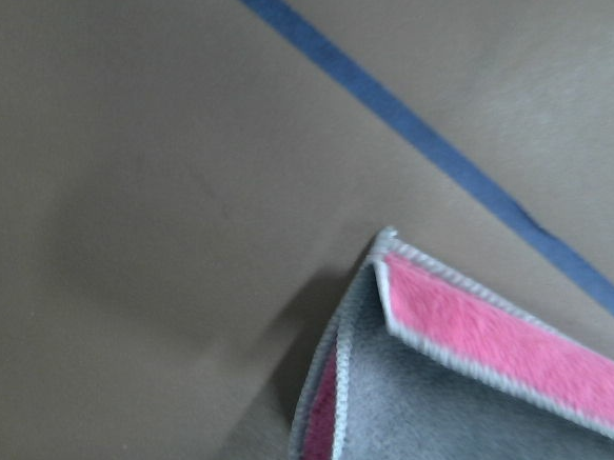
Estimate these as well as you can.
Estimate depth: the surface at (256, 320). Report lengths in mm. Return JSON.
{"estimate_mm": 179}
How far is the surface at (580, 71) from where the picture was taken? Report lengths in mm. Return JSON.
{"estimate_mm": 196}
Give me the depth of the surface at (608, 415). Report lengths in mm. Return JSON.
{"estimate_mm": 185}
